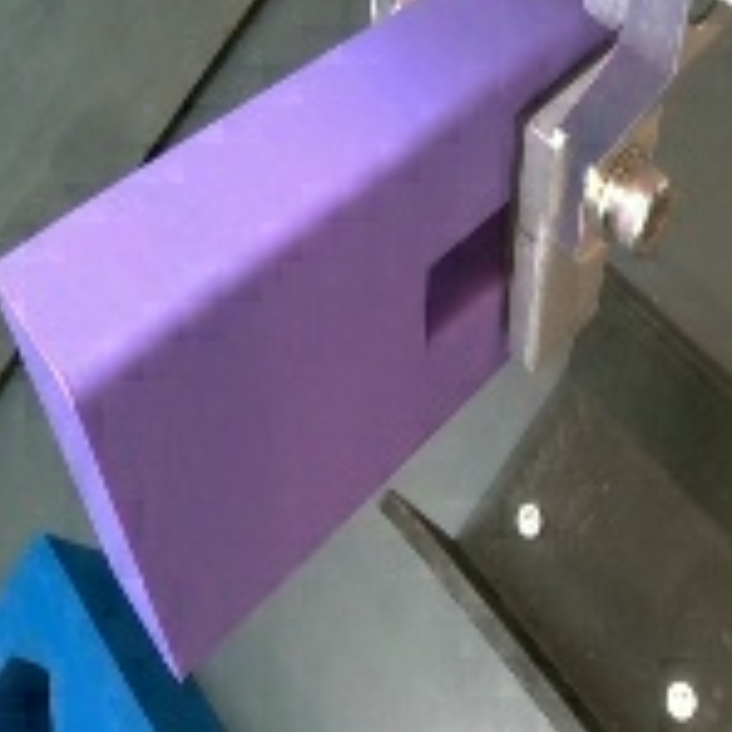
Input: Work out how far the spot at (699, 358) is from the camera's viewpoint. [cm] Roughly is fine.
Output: 26 cm
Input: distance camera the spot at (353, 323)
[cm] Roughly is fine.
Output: 12 cm
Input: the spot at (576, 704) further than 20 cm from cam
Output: yep
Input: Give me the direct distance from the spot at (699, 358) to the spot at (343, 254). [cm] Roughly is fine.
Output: 19 cm
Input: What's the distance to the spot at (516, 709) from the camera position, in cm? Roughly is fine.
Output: 29 cm
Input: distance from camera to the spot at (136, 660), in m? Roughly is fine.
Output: 0.33 m
